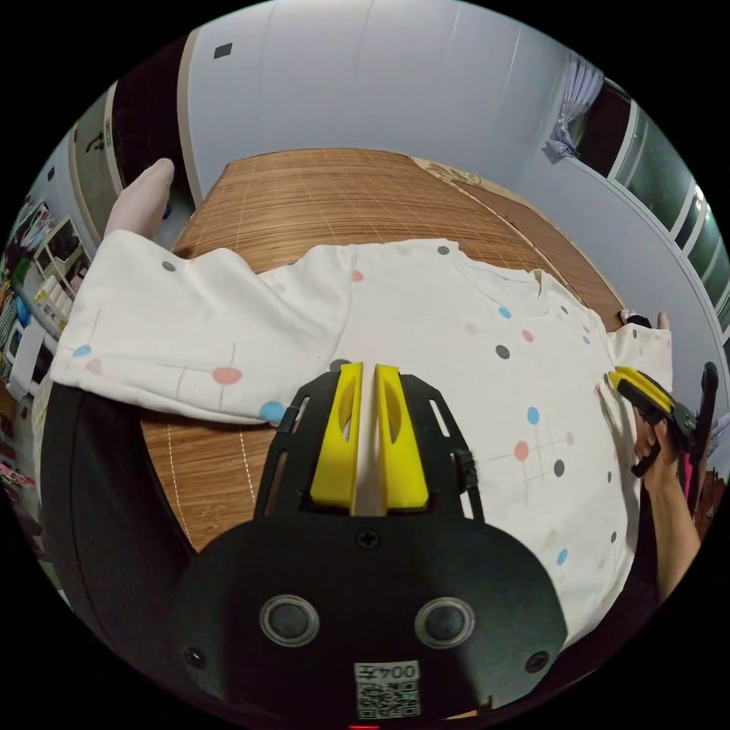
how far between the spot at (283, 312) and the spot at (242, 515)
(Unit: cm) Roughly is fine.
Approximately 18 cm.

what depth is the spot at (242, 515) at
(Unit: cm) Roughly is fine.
Approximately 13 cm.

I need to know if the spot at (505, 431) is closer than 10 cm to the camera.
No.

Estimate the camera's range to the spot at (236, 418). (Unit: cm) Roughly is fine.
Approximately 14 cm.

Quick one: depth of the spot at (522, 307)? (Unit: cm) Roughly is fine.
Approximately 29 cm.

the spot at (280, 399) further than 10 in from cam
No.

